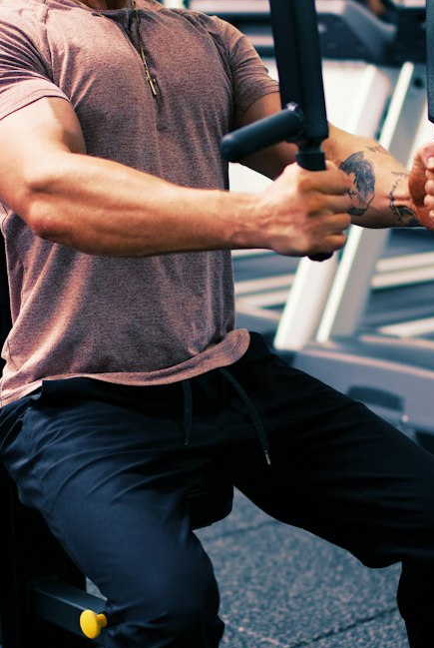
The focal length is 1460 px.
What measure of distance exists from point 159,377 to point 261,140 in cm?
50

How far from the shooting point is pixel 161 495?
1.73 metres

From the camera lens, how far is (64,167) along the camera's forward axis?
1627 mm

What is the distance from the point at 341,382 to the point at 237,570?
36.4 inches

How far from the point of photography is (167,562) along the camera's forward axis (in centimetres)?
161

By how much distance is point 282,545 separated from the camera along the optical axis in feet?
10.6

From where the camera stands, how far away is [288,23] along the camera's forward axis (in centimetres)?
145

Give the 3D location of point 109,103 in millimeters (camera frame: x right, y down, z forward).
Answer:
(-133, -270, 1832)

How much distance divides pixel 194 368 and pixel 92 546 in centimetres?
33

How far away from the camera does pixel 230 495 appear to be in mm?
1965

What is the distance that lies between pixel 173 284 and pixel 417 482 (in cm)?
40

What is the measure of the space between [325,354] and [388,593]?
111cm

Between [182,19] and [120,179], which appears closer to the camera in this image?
[120,179]

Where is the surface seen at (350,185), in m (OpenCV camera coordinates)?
(0.14, -0.15, 1.58)

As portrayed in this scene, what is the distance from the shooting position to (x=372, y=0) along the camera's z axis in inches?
273

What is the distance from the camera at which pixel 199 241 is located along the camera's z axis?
158 centimetres

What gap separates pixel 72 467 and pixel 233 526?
1.66 m

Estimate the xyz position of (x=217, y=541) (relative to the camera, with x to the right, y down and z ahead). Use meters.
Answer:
(0.00, 0.49, 3.26)

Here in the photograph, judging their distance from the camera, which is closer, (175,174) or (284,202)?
(284,202)

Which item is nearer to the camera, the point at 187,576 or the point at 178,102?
the point at 187,576

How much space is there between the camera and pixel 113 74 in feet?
6.03
